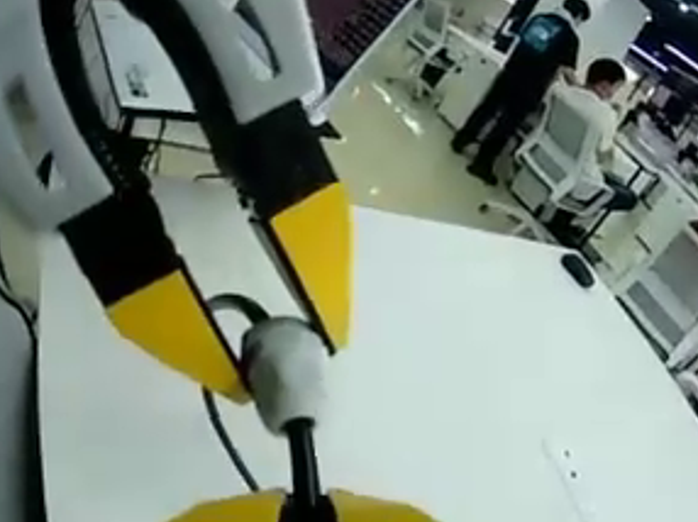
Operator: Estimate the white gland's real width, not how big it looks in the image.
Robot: 0.8 inches
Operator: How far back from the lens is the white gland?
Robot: 4.9 inches
